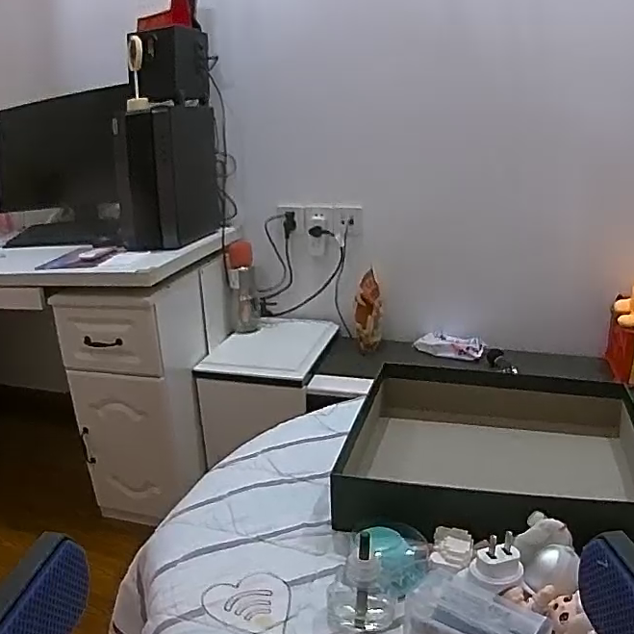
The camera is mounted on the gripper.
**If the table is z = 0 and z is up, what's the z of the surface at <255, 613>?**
Roughly 0.0 in.

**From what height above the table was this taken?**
Roughly 12.4 in.

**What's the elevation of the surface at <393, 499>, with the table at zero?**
Roughly 1.4 in.

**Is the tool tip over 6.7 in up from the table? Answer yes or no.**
Yes.

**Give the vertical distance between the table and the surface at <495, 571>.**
Roughly 1.6 in.

